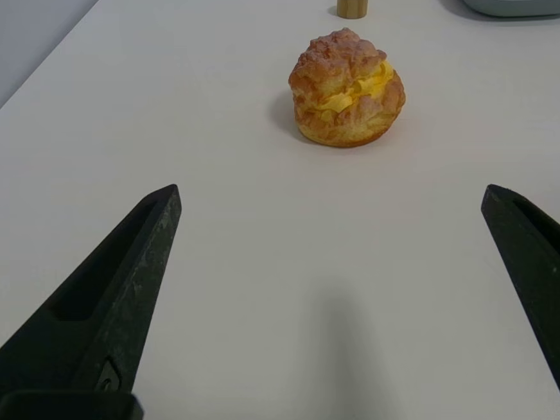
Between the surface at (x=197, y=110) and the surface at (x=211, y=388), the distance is 21.2 centimetres.
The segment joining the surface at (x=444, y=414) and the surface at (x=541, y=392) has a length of 4.1 centimetres.
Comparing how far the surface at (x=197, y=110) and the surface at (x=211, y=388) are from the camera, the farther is the surface at (x=197, y=110).
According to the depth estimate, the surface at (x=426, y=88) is 32.2 centimetres from the camera.
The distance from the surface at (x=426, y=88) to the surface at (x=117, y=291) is 30.3 centimetres.
